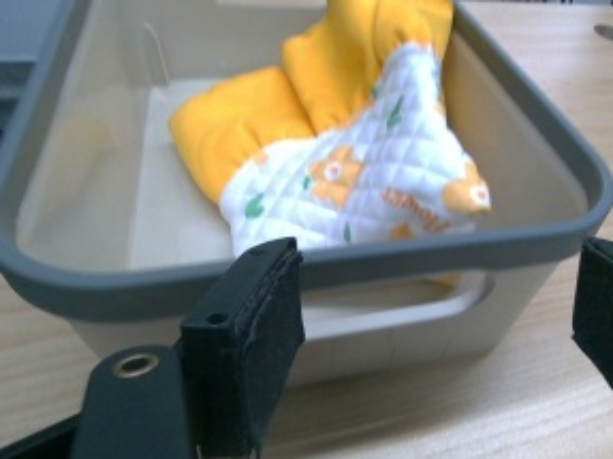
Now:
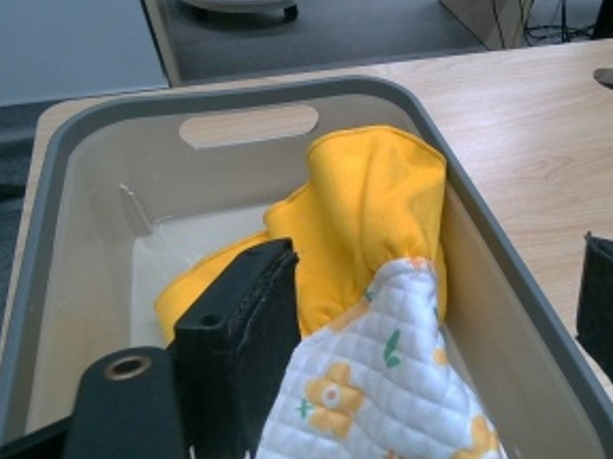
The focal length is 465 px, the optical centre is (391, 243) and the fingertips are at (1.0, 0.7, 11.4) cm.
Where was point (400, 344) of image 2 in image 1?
[403, 105]
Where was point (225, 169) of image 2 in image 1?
[244, 31]
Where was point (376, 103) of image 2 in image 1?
out of view
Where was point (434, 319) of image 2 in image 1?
[436, 88]
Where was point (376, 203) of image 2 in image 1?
[389, 5]
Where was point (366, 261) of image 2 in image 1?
[376, 55]
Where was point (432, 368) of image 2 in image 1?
[432, 117]
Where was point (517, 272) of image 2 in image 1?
[513, 74]
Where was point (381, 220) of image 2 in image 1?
[392, 14]
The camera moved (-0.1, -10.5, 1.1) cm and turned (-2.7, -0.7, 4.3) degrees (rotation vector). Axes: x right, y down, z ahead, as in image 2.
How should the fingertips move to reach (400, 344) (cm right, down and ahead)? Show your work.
Same point in image 1: (403, 105)
Lens distortion: small
Corrected for the turn = (403, 105) rotated by (2.7, 0.7, -4.3) degrees = (398, 80)
Parallax in y = 80 − 344 = -264 px
Pixels from centre = 80 − 243 = -163 px
Depth = (focal length × move down − pixels from centre × move ahead) ÷ parallax = (465 × (-10.5) − (-163) × 1.1) ÷ (-264) = (-4882.5 − (-179.3)) ÷ (-264) = -4703.2 ÷ (-264) = 17.8 cm
Right of the camera = (x − centre x) × depth ÷ focal length = (400 − 391) × 17.8 ÷ 465 = 0.3 cm
Down from the camera = (y − centre y) × depth ÷ focal length = (344 − 243) × 17.8 ÷ 465 = 3.9 cm
From the fingertips = (right, down, depth) − fingertips = (0.3, 3.9, 17.8) − (1.0, 0.7, 11.4) = (-0.7, 3.2, 6.4) cm
Would closing now pinch that exact spot? no
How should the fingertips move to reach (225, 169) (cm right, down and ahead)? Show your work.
Same point in image 1: (244, 31)
Lens distortion: small
Corrected for the turn = (244, 31) rotated by (2.7, 0.7, -4.3) degrees = (230, 17)
Parallax in y = 17 − 169 = -152 px
Pixels from centre = 17 − 243 = -226 px
Depth = (focal length × move down − pixels from centre × move ahead) ÷ parallax = (465 × (-10.5) − (-226) × 1.1) ÷ (-152) = (-4882.5 − (-248.6)) ÷ (-152) = -4633.9 ÷ (-152) = 30.5 cm
Right of the camera = (x − centre x) × depth ÷ focal length = (225 − 391) × 30.5 ÷ 465 = -10.9 cm
Down from the camera = (y − centre y) × depth ÷ focal length = (169 − 243) × 30.5 ÷ 465 = -4.9 cm
From the fingertips = (right, down, depth) − fingertips = (-10.9, -4.9, 30.5) − (1.0, 0.7, 11.4) = (-11.9, -5.6, 19.1) cm
Would closing now pinch that exact spot? no
